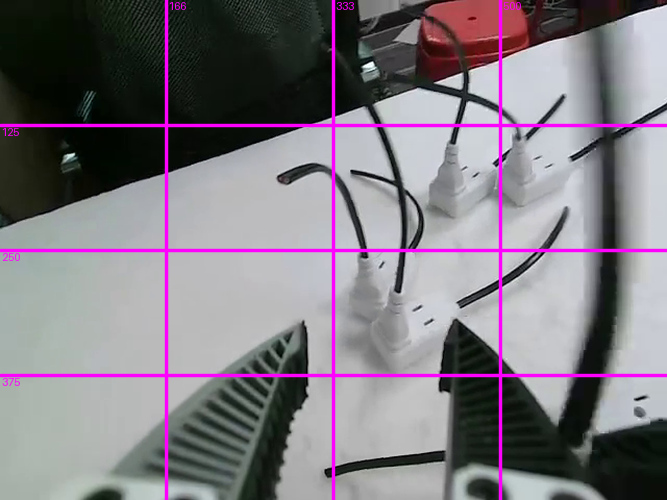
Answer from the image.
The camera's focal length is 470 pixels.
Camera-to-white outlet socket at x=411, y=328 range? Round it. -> 26 centimetres
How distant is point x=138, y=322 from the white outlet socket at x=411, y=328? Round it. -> 17 centimetres
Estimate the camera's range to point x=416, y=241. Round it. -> 30 centimetres
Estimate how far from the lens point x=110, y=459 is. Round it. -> 25 centimetres
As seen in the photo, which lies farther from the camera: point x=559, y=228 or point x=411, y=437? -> point x=559, y=228
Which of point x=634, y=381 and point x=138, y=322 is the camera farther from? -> point x=138, y=322
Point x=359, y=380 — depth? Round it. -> 26 centimetres
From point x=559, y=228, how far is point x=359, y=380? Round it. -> 15 centimetres
